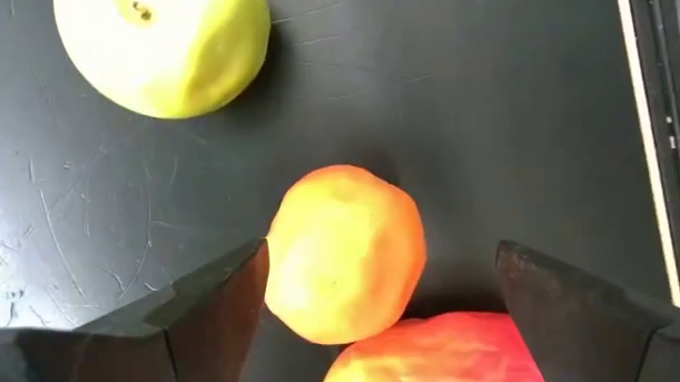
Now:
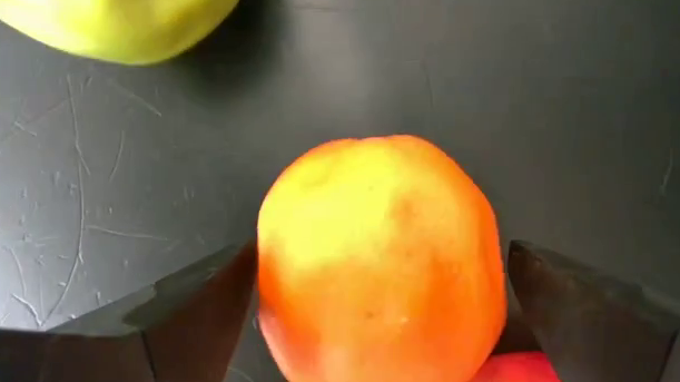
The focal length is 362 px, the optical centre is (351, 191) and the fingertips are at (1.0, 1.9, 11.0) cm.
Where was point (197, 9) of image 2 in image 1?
[234, 87]
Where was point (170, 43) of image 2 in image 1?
[215, 105]
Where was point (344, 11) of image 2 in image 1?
[348, 66]
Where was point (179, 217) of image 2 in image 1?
[216, 214]
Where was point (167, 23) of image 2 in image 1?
[215, 99]
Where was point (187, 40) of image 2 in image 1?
[226, 100]
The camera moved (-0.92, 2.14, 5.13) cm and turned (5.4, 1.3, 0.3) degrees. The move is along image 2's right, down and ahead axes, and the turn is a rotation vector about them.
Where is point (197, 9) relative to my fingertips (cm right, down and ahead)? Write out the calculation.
Match in image 1: (234, 87)
Lens distortion: small
Corrected for the turn = (234, 87) rotated by (-5.4, -1.3, -0.3) degrees = (227, 123)
Disparity in y = 123 - 9 = 114 px
Pixels from centre = 123 - 191 = -68 px
Depth = (focal length * move down - pixels from centre * move ahead) / disparity = (362 * 2.14 - (-68) * 5.13) / 114 = (774.68 - (-348.84)) / 114 = 1123.52 / 114 = 9.9 cm
Right of the camera = (x - centre x) * depth / focal length = (197 - 351) * 9.9 / 362 = -4.2 cm
Down from the camera = (y - centre y) * depth / focal length = (9 - 191) * 9.9 / 362 = -5.0 cm
Offset = (right, down, depth) - fingertips = (-4.2, -5.0, 9.9) - (1.0, 1.9, 11.0) = (-5.2, -6.9, -1.1) cm
Would the fingertips close on that exact spot? no
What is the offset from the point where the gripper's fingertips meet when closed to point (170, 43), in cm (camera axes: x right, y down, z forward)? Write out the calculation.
Match in image 1: (215, 105)
Lens distortion: small
Corrected for the turn = (215, 105) rotated by (-5.4, -1.3, -0.3) degrees = (208, 140)
Disparity in y = 140 - 43 = 97 px
Pixels from centre = 140 - 191 = -51 px
Depth = (focal length * move down - pixels from centre * move ahead) / disparity = (362 * 2.14 - (-51) * 5.13) / 97 = (774.68 - (-261.63)) / 97 = 1036.31 / 97 = 10.7 cm
Right of the camera = (x - centre x) * depth / focal length = (170 - 351) * 10.7 / 362 = -5.3 cm
Down from the camera = (y - centre y) * depth / focal length = (43 - 191) * 10.7 / 362 = -4.4 cm
Offset = (right, down, depth) - fingertips = (-5.3, -4.4, 10.7) - (1.0, 1.9, 11.0) = (-6.3, -6.3, -0.3) cm
Would the fingertips close on that exact spot? no
